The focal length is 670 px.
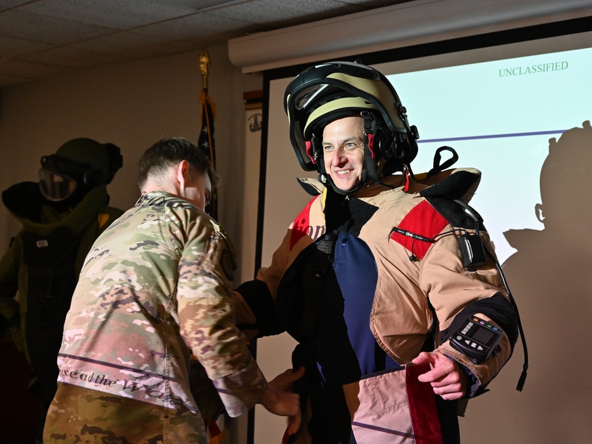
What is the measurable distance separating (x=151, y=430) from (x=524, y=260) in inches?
69.4

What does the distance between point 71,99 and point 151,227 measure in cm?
385

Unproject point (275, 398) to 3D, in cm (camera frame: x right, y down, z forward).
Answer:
(-6, 47, 178)

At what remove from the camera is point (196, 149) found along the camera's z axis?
203 centimetres

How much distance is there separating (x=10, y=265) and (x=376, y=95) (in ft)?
8.41

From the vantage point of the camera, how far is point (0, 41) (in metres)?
4.22

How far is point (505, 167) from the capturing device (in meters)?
2.90

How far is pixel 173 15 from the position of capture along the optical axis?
3.57 m

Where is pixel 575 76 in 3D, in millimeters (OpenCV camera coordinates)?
(1134, -590, 2723)

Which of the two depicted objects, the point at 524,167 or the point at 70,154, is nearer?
the point at 524,167

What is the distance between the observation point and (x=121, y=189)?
475 centimetres

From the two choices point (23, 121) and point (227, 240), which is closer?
point (227, 240)

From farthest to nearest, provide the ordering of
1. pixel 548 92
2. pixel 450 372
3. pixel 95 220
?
pixel 95 220 → pixel 548 92 → pixel 450 372

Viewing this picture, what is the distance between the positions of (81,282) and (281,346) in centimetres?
205

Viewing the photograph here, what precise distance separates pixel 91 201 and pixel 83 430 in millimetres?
1967

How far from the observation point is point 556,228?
8.89 feet

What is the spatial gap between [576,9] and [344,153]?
4.73 feet

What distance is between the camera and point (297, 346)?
1.94 metres

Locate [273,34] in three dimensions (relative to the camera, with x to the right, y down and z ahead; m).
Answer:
(-0.12, -1.02, 3.60)

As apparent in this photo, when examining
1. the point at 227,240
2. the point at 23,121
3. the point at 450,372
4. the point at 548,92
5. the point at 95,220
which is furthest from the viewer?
the point at 23,121

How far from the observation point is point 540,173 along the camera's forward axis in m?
2.78

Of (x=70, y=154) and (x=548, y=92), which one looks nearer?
(x=548, y=92)

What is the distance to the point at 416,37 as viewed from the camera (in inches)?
125
